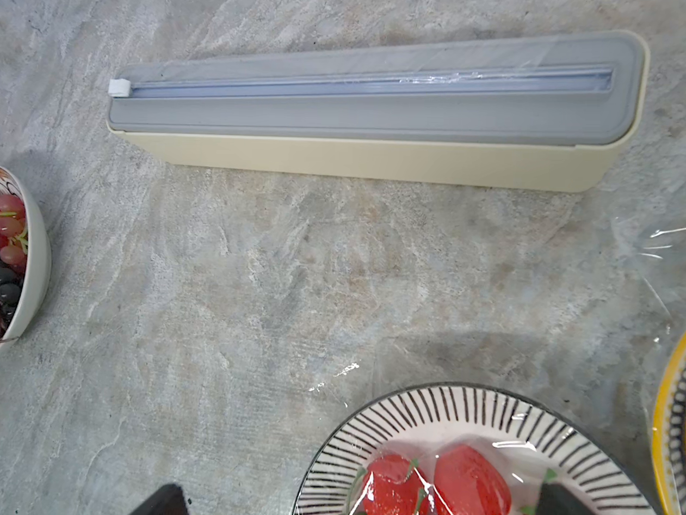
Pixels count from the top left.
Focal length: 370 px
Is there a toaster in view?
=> No
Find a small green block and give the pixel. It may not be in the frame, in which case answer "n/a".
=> n/a
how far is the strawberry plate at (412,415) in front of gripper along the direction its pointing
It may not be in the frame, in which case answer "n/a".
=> 10.6 cm
